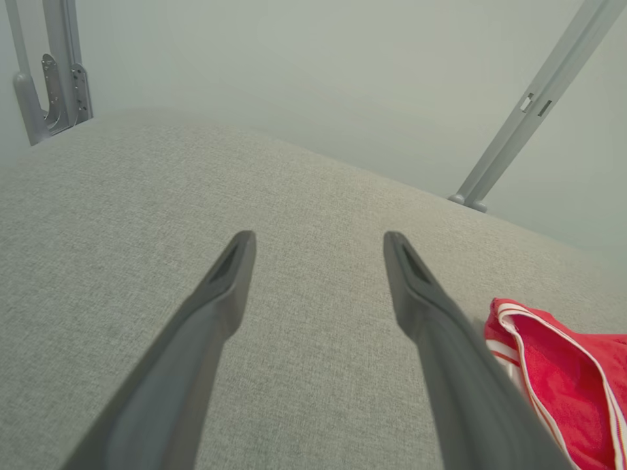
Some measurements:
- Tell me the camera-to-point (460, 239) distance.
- about 0.366 meters
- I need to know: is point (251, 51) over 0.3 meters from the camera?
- yes
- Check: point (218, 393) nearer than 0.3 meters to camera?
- yes
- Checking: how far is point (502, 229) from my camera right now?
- about 0.422 meters
